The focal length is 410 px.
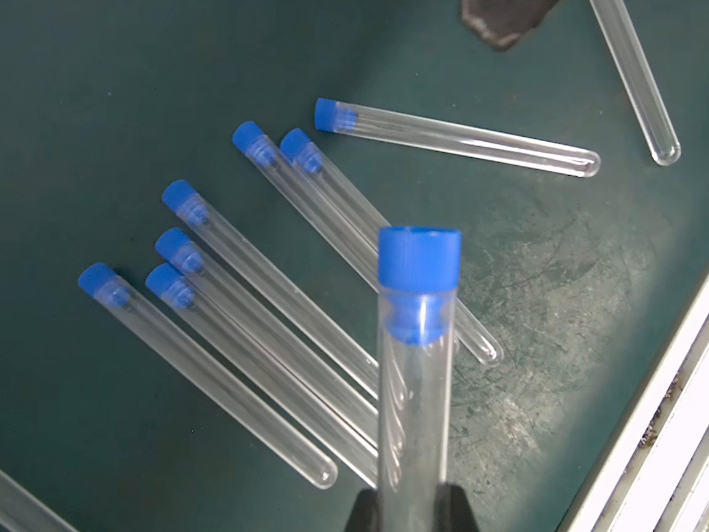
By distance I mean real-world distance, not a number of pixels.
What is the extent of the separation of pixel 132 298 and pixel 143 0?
149 mm

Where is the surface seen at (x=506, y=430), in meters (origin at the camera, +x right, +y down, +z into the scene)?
(0.081, 0.082, 0.208)

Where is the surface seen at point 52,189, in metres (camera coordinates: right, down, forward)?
(-0.150, -0.035, 0.234)

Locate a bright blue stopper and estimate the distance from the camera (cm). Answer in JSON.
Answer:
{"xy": [335, 114], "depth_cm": 22.5}

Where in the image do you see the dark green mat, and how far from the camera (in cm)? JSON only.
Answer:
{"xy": [15, 87], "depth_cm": 24.1}

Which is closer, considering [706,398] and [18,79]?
[706,398]

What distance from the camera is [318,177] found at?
0.226m

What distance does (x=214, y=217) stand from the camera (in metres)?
0.227

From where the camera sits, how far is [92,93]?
0.239 m

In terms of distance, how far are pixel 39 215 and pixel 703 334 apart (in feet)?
1.178

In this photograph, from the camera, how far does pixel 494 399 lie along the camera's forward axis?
0.689 ft

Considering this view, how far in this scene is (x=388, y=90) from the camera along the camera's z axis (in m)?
0.231

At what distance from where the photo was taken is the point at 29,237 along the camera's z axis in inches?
9.13

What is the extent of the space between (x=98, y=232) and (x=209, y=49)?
4.20 inches

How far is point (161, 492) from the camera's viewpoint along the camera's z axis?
0.704 ft

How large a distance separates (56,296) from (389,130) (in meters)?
0.187

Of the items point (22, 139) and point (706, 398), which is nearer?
point (706, 398)

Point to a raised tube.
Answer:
[412, 413]

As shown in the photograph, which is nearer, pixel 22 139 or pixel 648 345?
pixel 648 345

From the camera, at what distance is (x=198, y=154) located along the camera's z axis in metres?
0.232
